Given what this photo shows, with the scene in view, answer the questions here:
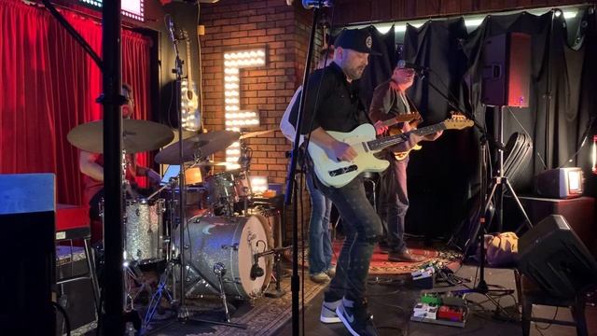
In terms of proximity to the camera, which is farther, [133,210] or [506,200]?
[506,200]

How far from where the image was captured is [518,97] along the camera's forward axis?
4422 mm

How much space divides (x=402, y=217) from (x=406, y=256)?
1.27ft

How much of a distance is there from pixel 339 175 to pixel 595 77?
384cm

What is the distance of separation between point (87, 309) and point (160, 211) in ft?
2.56

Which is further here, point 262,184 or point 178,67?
point 262,184

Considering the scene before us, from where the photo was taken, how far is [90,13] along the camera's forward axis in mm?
4465

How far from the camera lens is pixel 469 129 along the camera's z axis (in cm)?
582

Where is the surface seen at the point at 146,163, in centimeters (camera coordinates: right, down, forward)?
(-159, -4, 537)

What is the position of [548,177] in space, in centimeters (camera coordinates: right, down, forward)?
(243, 10, 499)

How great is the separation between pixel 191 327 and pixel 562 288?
2.25 metres

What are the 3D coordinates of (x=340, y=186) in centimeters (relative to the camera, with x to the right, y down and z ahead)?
(25, 11, 304)

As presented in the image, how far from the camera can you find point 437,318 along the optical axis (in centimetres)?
339

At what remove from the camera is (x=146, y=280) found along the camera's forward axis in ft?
14.4

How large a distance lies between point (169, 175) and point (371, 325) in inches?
91.5

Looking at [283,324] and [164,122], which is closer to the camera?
[283,324]

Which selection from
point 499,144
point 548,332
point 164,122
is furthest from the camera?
point 164,122

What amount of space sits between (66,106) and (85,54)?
1.77 feet

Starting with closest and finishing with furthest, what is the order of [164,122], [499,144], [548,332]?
[548,332]
[499,144]
[164,122]

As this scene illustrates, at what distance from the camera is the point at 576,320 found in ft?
8.98

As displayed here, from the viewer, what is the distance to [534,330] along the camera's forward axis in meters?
3.23

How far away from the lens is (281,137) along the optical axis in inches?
232

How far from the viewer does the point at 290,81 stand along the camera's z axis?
5.73 meters
